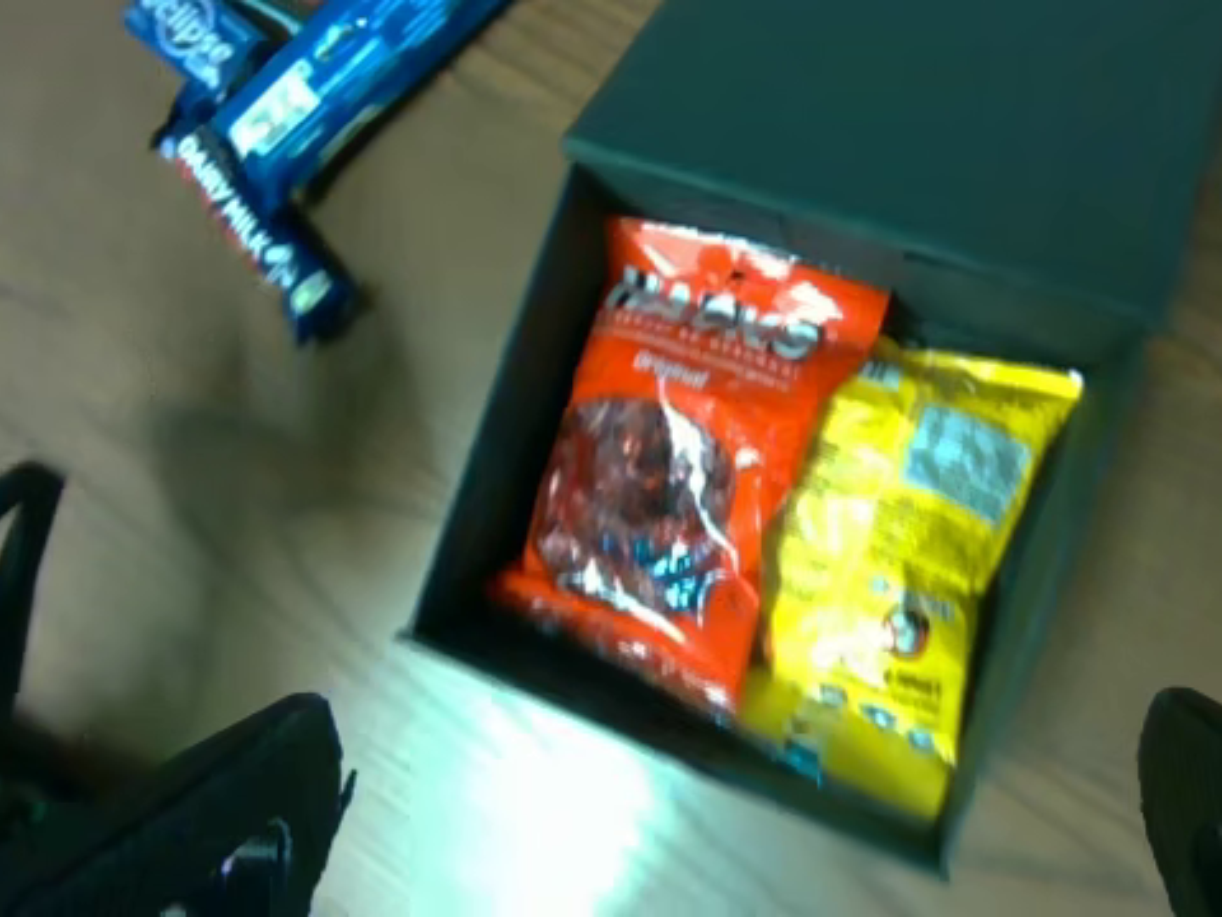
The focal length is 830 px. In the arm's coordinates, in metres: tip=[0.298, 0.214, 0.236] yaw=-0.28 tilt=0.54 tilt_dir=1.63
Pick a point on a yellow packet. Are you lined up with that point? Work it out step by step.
Yellow packet: pixel (943, 421)
Going straight down, the gripper lands at: (845, 598)
Gap right in the picture ≈ 0.035 m
Gap up in the picture ≈ 0.062 m
Picture right, in the arm's axes = (cos(yaw), sin(yaw)) = (cos(-0.28), sin(-0.28)) = (0.961, -0.276)
Picture up, in the arm's axes = (-sin(yaw), cos(yaw)) = (0.276, 0.961)
Move = gap right × picture right + gap up × picture up = 0.035 × (0.961, -0.276) + 0.062 × (0.276, 0.961) = (0.051, 0.050) m
Goal = tip + move = (0.298, 0.214) + (0.051, 0.050) = (0.349, 0.264) m
Distance to move = √(0.051² + 0.050²) = 0.071 m
Lined up (within 0.02 m)? 0.071 ≥ 0.02, so no
